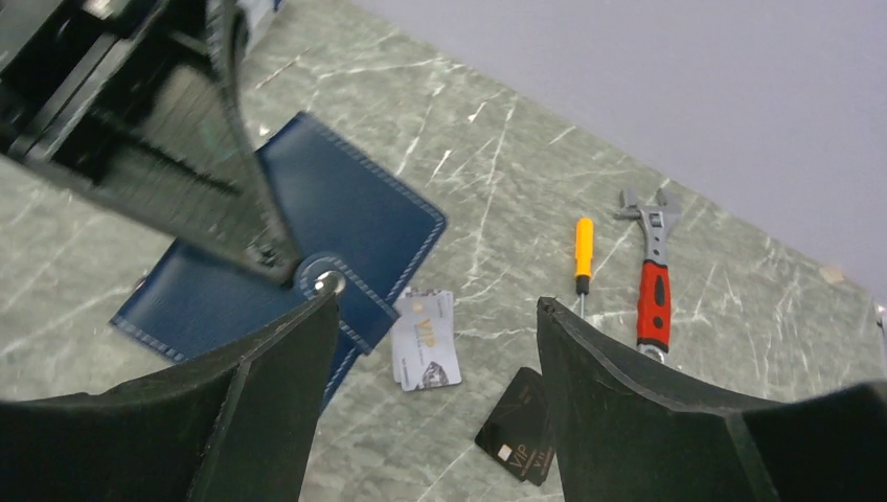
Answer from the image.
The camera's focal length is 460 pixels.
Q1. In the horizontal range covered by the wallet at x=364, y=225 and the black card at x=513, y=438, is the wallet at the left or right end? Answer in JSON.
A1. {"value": "left"}

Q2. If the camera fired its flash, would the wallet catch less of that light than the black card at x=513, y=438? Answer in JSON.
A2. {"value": "no"}

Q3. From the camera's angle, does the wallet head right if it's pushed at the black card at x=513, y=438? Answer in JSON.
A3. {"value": "yes"}

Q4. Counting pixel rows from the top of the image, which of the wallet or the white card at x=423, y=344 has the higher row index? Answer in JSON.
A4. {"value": "the white card"}

